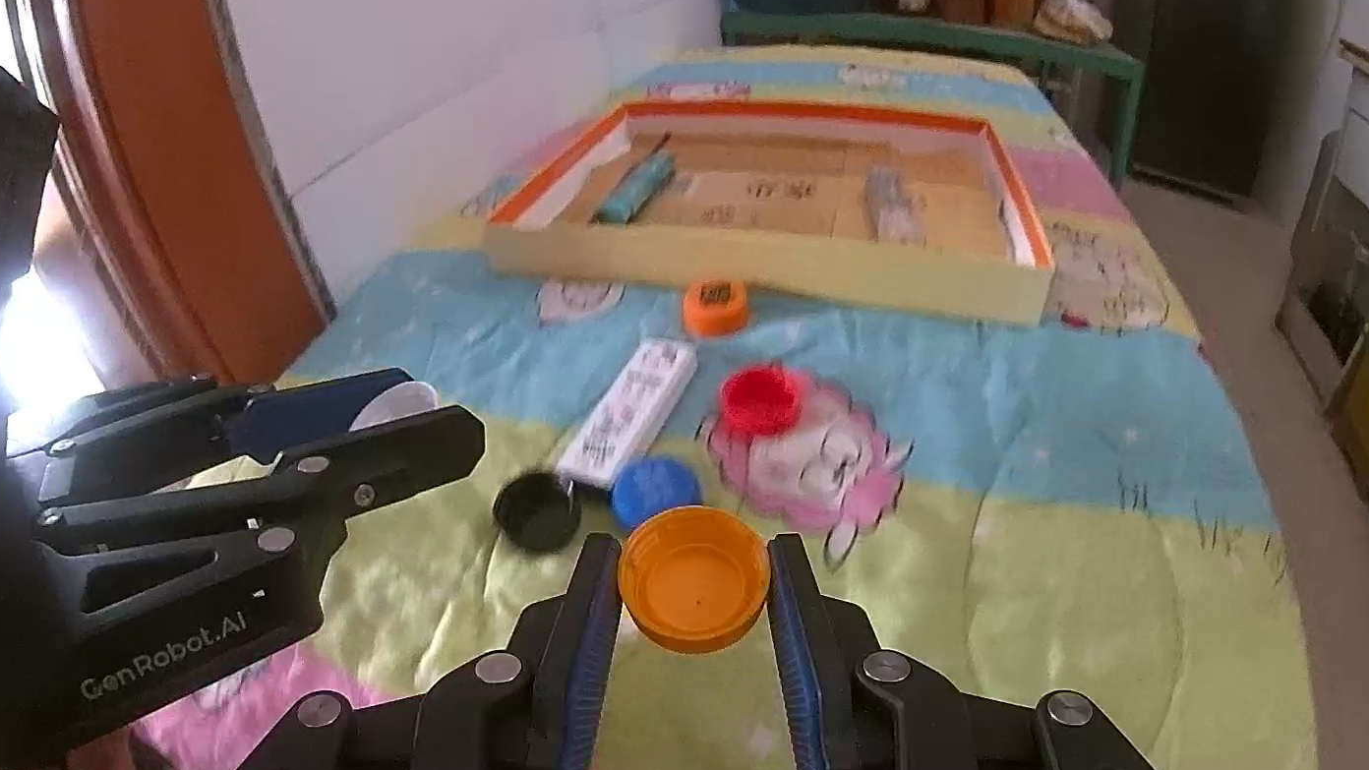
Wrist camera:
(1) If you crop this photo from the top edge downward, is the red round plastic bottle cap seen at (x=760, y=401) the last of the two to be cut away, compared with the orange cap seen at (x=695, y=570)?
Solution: no
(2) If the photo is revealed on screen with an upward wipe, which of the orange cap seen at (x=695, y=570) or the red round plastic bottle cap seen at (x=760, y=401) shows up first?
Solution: the orange cap
